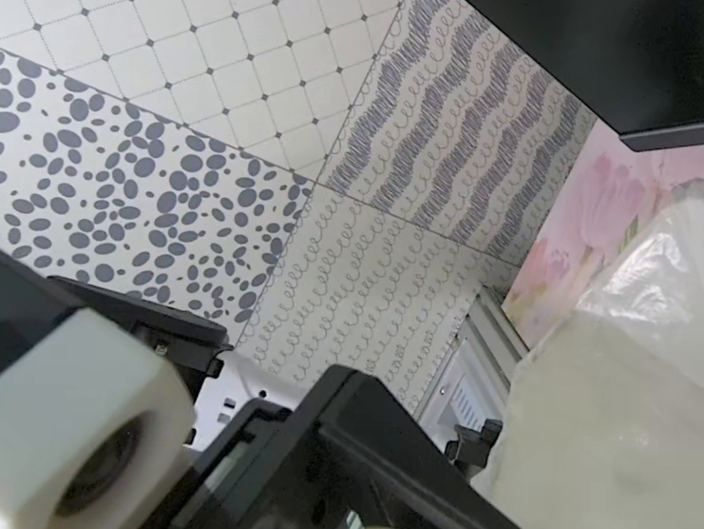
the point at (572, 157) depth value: 32 inches
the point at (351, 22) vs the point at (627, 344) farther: the point at (351, 22)
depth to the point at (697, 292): 8 inches
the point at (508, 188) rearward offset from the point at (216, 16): 5 inches
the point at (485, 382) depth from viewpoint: 31 inches
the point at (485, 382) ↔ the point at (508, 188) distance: 9 inches
